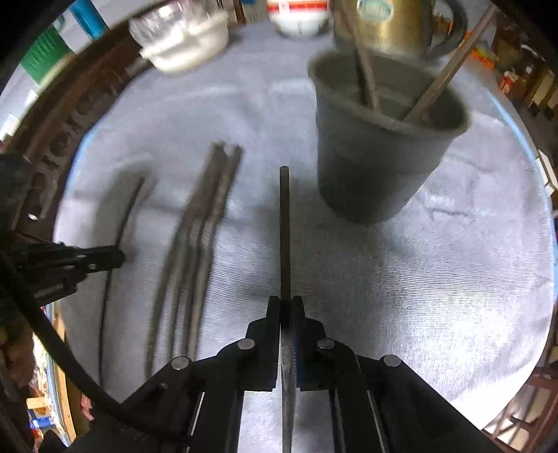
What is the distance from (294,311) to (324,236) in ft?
0.22

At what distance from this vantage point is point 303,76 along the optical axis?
20.9 cm

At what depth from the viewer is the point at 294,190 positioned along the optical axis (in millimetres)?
165

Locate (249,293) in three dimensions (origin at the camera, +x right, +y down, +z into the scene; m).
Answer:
(-0.023, 0.034, 0.150)

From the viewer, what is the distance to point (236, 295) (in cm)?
15.1

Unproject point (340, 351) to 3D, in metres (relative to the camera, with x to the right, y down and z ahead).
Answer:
(0.022, 0.040, 0.071)

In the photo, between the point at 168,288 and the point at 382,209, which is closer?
the point at 382,209

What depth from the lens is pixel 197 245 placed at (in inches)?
6.44

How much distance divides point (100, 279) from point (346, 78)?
0.29 metres

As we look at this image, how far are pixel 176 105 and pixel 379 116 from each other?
297mm

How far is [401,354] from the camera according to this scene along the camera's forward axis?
123 mm

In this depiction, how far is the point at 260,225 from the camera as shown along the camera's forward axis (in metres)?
0.16

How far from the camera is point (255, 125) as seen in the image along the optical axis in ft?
0.63

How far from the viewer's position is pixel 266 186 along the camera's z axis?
6.70 inches

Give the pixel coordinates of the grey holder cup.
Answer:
(380, 157)

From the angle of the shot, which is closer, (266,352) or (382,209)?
(266,352)

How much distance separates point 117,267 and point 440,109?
28.3 centimetres

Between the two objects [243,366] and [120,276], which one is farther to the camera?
[120,276]
